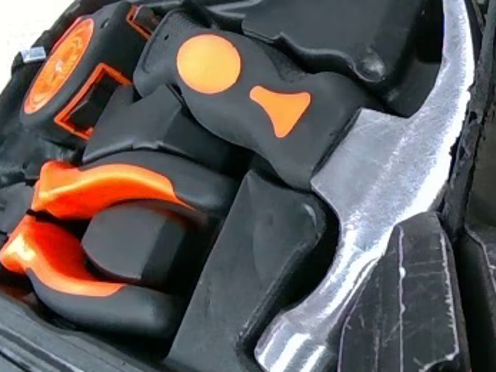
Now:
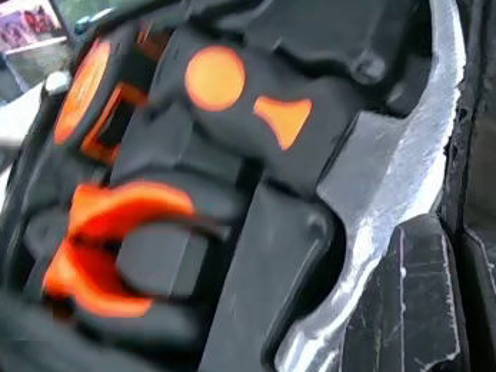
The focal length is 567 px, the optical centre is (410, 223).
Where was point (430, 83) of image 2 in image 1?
moved
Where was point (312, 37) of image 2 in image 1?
moved
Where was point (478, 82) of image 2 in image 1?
moved
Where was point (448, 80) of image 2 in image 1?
moved
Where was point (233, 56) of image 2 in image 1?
moved
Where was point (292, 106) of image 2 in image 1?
moved
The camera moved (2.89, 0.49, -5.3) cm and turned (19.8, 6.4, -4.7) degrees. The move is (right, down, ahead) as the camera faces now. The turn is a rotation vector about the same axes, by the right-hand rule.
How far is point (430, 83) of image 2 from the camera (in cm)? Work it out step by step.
In image 1: it moved, so can't triangulate
Depth by eye ~ 11.7 cm
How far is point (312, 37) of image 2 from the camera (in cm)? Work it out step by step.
In image 1: it moved, so can't triangulate
Depth by eye ~ 14.8 cm
